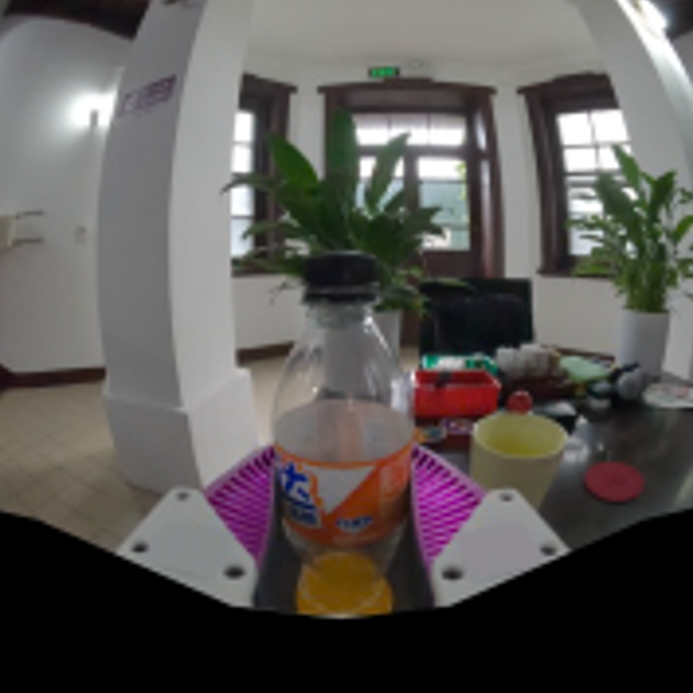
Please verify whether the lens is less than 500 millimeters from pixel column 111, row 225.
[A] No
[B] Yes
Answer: A
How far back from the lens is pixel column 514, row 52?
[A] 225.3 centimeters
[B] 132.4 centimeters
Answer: A
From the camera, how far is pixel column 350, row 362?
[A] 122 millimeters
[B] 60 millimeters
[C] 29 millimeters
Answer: A
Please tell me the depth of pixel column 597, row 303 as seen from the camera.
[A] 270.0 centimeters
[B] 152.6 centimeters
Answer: A
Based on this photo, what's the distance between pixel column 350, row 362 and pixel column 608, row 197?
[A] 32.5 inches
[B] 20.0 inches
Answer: A
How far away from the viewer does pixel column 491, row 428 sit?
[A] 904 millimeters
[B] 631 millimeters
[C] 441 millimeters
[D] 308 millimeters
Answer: D
